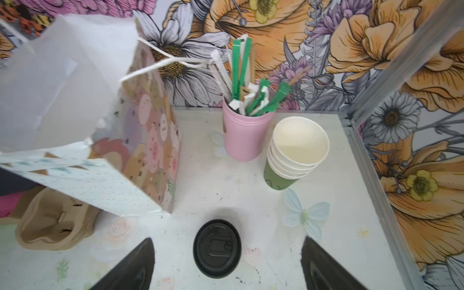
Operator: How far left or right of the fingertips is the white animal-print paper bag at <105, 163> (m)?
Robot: left by 0.114 m
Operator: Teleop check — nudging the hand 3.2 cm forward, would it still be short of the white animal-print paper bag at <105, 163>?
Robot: yes
